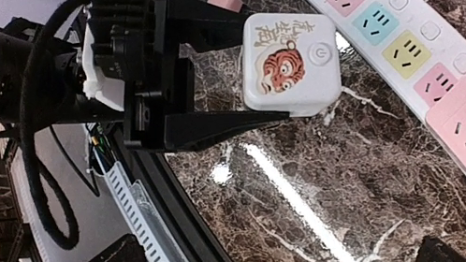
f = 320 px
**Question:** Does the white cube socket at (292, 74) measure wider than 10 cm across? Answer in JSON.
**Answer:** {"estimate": false}

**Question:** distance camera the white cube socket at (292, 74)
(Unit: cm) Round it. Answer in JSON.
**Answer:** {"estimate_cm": 18}

